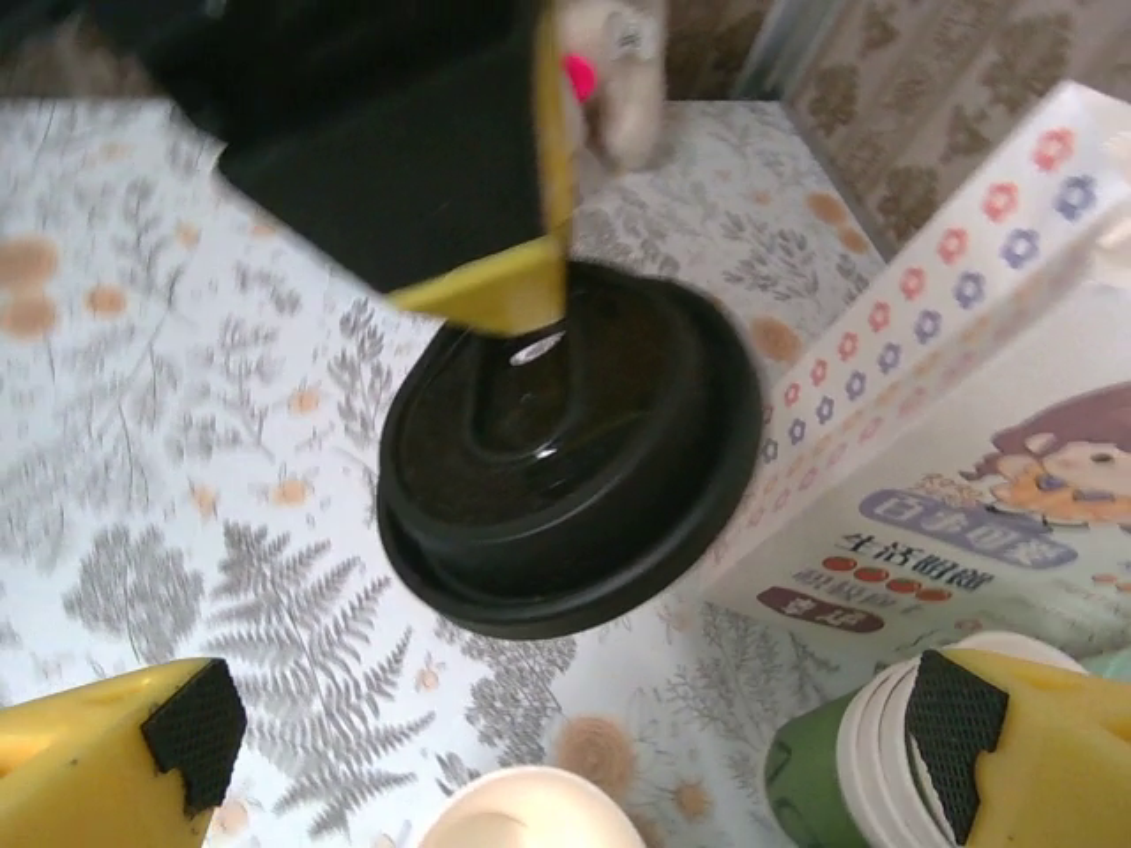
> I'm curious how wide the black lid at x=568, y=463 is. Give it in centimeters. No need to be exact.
8 cm
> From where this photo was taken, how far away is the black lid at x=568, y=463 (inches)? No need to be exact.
5 in
